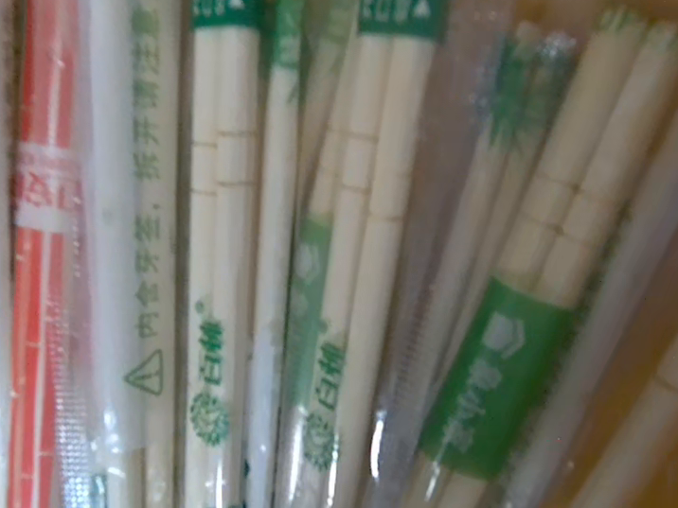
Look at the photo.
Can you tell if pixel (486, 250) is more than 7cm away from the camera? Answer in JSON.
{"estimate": true}
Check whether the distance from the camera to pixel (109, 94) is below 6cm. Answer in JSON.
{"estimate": false}
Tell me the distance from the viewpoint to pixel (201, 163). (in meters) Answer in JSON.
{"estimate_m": 0.091}
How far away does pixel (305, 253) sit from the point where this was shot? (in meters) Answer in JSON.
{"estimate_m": 0.092}
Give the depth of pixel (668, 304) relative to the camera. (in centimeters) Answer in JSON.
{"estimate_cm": 8.6}
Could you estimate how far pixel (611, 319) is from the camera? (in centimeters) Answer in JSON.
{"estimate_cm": 8.5}
